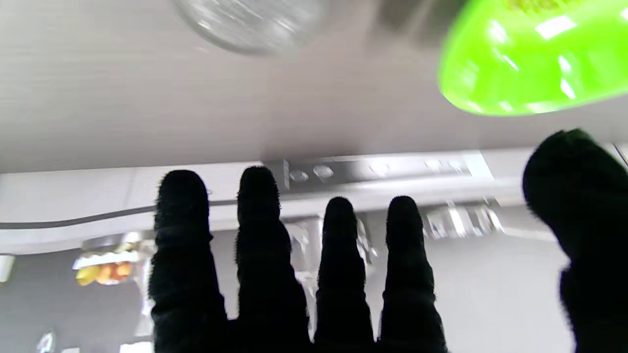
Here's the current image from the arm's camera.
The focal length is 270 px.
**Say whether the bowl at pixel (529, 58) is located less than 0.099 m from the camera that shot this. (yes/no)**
No

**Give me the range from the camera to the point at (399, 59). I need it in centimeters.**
22.2 cm

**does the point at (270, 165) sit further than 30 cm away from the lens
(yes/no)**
Yes

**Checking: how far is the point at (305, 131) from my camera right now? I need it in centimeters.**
34.5 cm

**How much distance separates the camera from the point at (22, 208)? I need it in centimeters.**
39.8 cm

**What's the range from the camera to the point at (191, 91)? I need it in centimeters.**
24.0 cm

